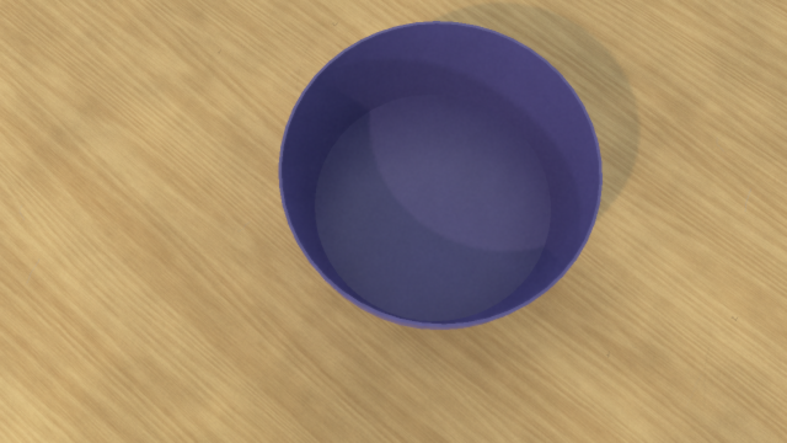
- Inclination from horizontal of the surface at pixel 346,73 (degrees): 87
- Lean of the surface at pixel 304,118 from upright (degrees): 3
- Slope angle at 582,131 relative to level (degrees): 88
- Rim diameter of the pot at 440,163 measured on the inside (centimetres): 12
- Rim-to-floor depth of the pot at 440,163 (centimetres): 5
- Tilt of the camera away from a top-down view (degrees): 15
